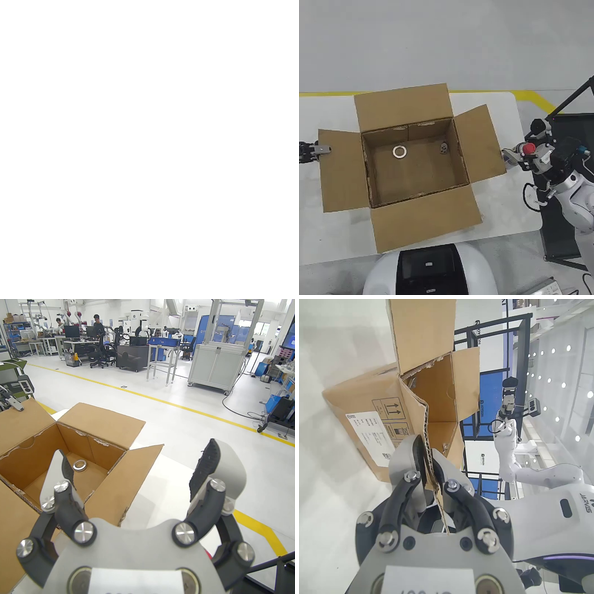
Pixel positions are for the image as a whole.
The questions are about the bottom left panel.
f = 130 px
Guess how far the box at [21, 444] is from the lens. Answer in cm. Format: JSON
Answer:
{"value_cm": 36.7}
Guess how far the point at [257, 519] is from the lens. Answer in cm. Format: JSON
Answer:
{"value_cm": 102.0}
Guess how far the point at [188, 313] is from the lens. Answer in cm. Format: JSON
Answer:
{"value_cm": 441.7}
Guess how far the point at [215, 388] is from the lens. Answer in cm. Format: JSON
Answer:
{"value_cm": 311.4}
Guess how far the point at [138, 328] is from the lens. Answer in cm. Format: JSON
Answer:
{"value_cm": 341.9}
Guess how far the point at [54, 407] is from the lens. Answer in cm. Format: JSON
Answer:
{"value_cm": 193.3}
